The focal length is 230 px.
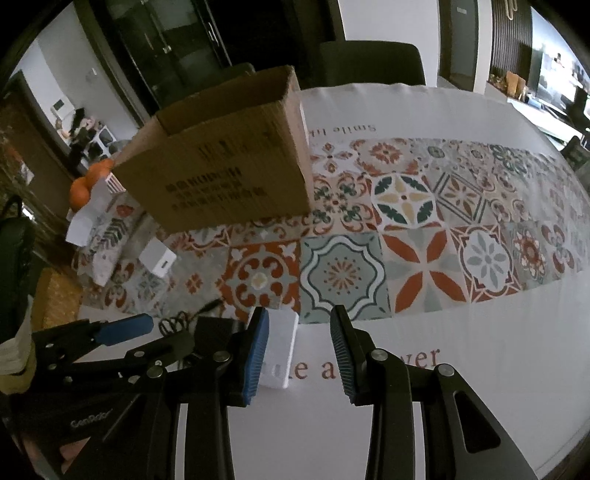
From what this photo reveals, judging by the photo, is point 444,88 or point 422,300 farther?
point 444,88

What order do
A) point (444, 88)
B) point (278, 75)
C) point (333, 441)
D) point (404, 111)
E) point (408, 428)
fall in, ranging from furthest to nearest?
point (444, 88), point (404, 111), point (278, 75), point (333, 441), point (408, 428)

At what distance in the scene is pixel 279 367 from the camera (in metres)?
0.187

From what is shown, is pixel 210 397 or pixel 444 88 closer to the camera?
pixel 210 397

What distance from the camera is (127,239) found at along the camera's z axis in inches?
13.39

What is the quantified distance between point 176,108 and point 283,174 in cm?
23.0

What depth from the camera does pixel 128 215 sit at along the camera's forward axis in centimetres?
33.6

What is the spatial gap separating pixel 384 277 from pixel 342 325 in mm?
149

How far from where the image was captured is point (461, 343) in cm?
17.1

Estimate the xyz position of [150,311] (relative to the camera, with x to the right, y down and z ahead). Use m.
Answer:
(-0.209, 0.081, 0.264)

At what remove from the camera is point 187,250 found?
11.79 inches

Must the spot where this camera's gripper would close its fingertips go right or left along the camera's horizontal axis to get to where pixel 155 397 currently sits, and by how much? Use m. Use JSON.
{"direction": "left", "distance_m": 0.049}

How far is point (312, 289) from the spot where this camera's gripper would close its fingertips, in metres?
0.107

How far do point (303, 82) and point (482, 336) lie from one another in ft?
5.520

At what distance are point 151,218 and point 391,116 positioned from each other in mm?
510

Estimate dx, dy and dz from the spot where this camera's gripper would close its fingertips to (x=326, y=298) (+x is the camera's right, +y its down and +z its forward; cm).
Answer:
(2.7, 0.8, 9.8)

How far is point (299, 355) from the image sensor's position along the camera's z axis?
0.671 feet

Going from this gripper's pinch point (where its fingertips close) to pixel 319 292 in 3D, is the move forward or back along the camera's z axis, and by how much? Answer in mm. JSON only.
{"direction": "forward", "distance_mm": 103}

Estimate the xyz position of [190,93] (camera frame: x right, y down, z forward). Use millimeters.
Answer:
(-356, -529, 548)

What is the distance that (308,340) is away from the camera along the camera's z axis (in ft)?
0.689

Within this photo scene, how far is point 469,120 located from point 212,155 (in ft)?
1.723

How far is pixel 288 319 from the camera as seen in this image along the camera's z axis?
207 millimetres

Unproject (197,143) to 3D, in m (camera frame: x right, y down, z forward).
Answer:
(-0.096, -0.105, 0.184)

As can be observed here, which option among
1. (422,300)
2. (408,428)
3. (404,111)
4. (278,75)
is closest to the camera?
(408,428)

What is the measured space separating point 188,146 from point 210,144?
0.92 inches

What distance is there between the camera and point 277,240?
0.274 meters

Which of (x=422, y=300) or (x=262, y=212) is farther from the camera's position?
(x=262, y=212)
